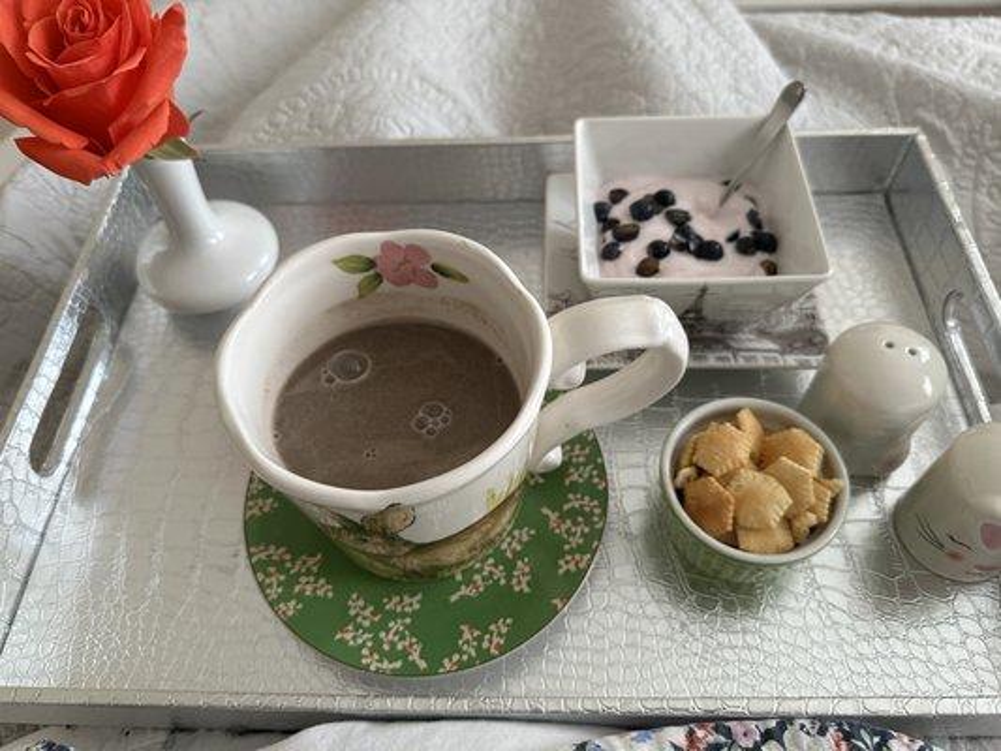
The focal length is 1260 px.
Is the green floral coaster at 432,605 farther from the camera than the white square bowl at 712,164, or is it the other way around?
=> The white square bowl.
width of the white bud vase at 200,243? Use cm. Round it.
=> About 7 centimeters.
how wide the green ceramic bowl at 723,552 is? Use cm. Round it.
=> About 7 centimeters.
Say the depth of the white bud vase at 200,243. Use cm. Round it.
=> About 55 centimeters.
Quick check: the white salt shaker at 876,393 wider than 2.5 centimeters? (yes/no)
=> Yes.
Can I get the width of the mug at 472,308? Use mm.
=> About 116 millimeters.
